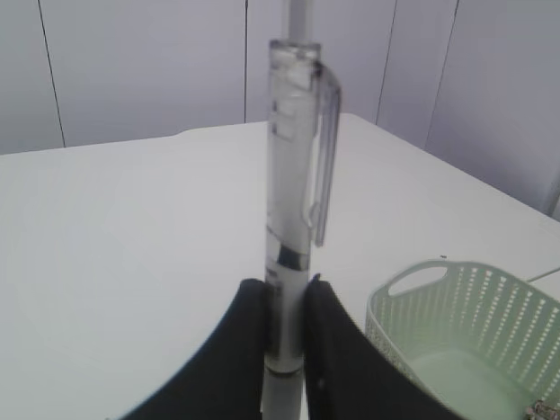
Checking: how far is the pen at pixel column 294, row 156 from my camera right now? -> 9.8 cm
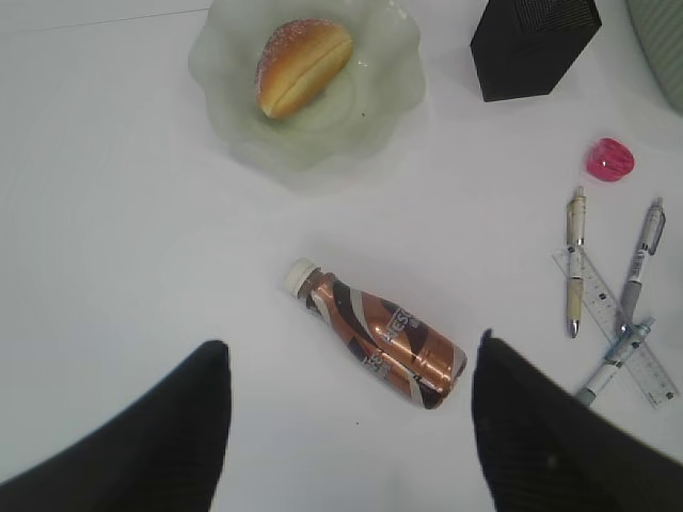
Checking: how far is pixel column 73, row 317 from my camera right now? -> 46.9 cm
